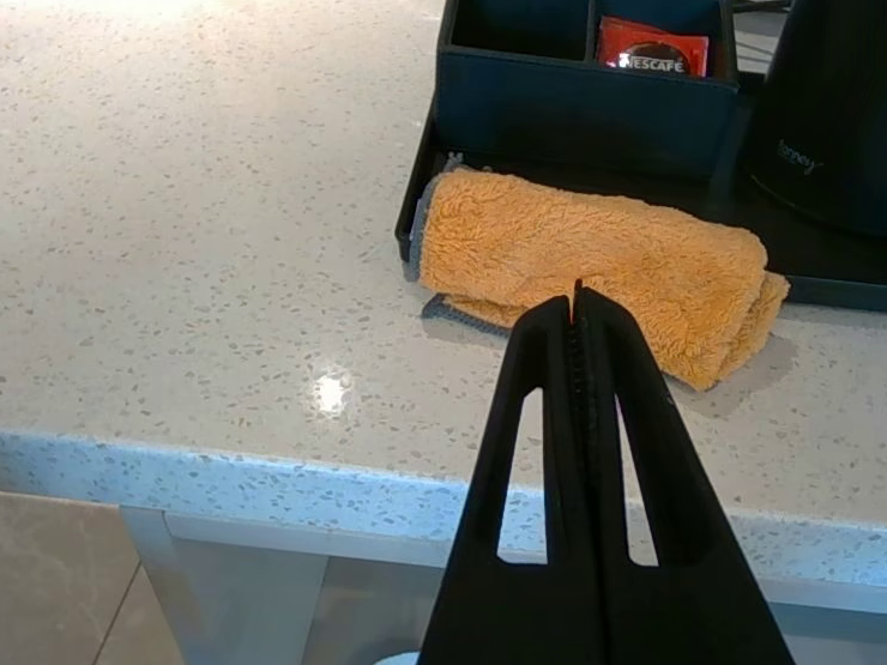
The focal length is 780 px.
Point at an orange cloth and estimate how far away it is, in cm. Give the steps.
Pixel: (597, 263)
Edge pixels: (424, 215), (772, 326)
Apparent span = sqrt((772 - 424)**2 + (326 - 215)**2) = 365 px
True span ~ 15.4 cm
Depth = focal length * true span / apparent span = 780 * 15.4 / 365 = 32.9 cm
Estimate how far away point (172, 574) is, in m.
0.35
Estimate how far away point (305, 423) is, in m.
0.29
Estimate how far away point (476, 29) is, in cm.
48.5
